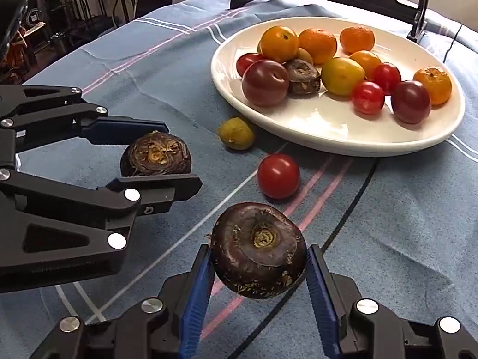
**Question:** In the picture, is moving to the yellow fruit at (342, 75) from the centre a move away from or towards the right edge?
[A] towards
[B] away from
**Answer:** [A] towards

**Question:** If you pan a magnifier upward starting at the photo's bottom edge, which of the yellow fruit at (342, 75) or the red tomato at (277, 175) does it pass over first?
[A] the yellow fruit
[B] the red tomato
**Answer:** [B] the red tomato

